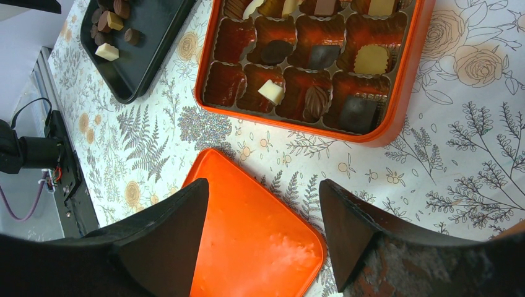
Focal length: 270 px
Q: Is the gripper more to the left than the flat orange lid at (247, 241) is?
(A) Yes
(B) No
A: (B) No
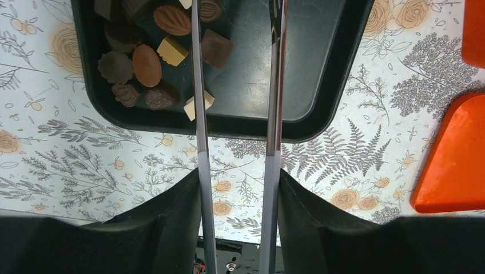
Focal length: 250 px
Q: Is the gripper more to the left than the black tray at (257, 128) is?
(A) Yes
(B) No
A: (A) Yes
